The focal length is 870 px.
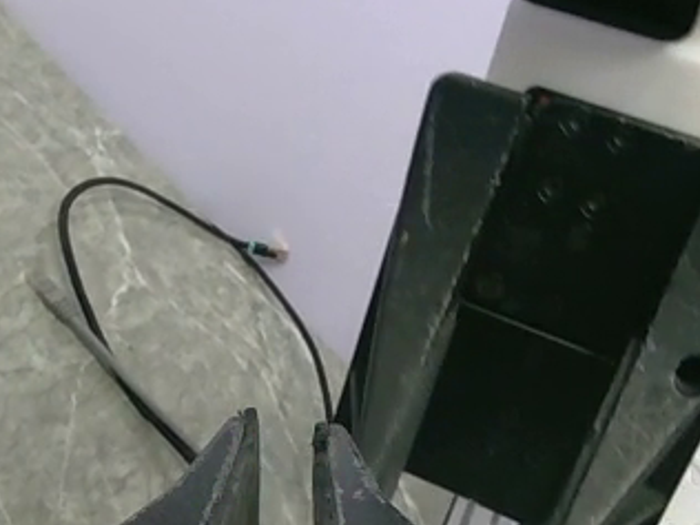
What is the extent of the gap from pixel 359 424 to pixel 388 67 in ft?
2.234

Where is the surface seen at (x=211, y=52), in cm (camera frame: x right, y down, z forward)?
(-13.6, -20.5, 86.7)

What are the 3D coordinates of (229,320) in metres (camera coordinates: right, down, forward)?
(-0.104, 0.050, 0.745)

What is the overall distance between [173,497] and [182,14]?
0.825m

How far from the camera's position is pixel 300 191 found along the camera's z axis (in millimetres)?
865

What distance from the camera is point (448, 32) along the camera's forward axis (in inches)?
31.38

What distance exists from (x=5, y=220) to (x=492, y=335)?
1.652 feet

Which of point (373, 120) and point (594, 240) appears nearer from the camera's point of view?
point (594, 240)

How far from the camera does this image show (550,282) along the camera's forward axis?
19.8cm

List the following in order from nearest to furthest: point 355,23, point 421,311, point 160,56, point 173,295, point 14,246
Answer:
1. point 421,311
2. point 14,246
3. point 173,295
4. point 355,23
5. point 160,56

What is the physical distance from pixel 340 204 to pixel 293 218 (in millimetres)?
51

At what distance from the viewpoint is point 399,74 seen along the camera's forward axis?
81.6cm

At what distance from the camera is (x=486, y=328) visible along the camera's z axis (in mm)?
205

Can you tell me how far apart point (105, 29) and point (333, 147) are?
0.270 metres

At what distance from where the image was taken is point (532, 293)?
20.0 cm

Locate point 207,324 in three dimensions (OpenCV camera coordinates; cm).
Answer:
(-11.8, 5.2, 71.4)

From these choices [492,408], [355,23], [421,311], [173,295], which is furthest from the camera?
[355,23]

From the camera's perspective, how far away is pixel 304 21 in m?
0.834

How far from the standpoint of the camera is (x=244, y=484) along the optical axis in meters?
0.109

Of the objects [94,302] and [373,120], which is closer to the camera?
[94,302]

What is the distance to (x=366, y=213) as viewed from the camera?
84.8 centimetres

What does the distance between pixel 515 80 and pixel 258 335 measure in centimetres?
58.3

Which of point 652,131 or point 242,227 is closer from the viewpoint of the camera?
point 652,131
